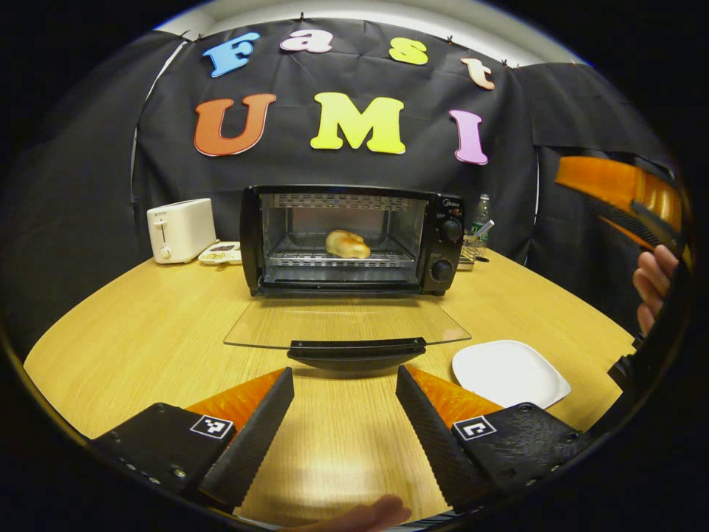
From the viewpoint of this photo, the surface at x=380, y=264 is 13.9 inches away.
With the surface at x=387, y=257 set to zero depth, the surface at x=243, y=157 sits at 10.0 inches.
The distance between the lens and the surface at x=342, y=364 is 7.5 inches.
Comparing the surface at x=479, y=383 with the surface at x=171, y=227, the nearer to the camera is the surface at x=479, y=383.
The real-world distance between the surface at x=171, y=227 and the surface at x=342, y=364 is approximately 18.7 inches.
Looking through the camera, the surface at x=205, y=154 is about 23.1 inches away.
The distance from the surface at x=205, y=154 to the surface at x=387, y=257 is 28.2 inches.
